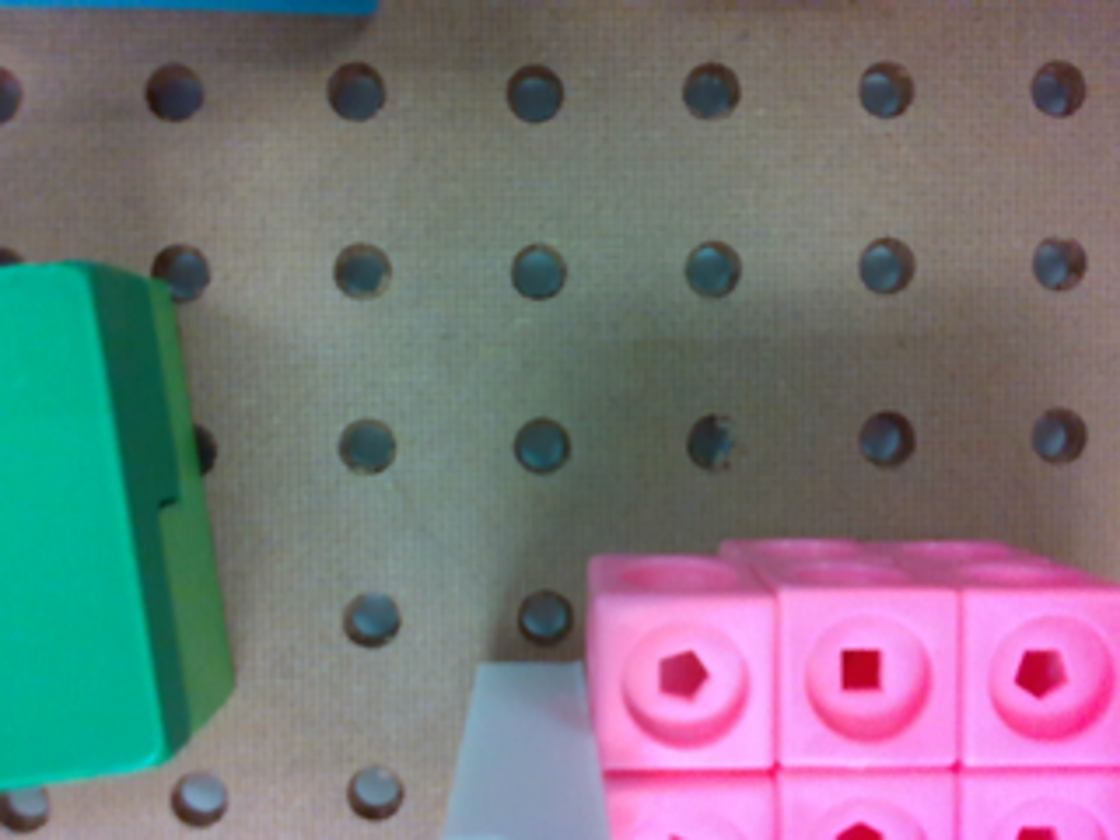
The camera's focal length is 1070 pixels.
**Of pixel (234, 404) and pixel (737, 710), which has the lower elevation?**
pixel (234, 404)

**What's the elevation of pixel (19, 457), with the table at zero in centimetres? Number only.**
3.0

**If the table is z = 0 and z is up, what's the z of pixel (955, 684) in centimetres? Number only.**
3.9

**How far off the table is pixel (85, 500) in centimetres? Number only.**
3.0

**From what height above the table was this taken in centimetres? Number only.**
15.2

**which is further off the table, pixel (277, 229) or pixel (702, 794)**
pixel (702, 794)

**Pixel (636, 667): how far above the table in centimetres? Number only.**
3.9

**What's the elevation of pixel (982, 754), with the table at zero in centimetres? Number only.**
4.0

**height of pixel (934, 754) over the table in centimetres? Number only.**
4.0

